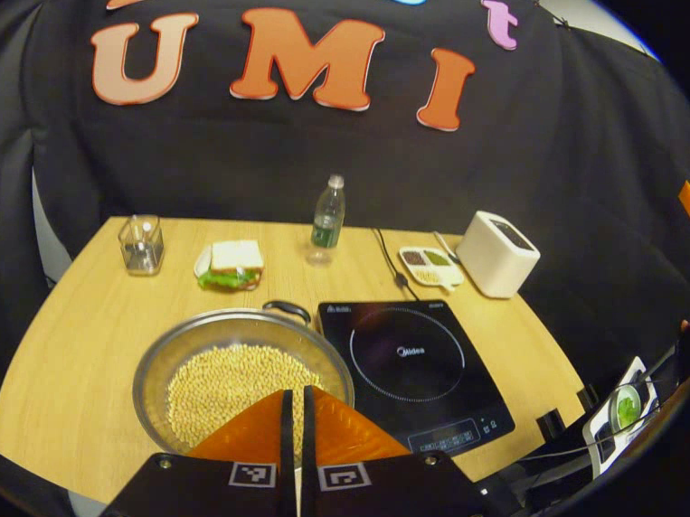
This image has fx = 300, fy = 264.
Where in the image can you see the white box-shaped appliance?
(x=497, y=253)
Estimate the distance from the camera to the sandwich. (in inches) Round it.
20
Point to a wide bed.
Wide bed not found.
what is distance of the point at (x=90, y=180) to the camera
(in inches) Round it.
23
Locate the wide metal pot with one point.
(x=167, y=354)
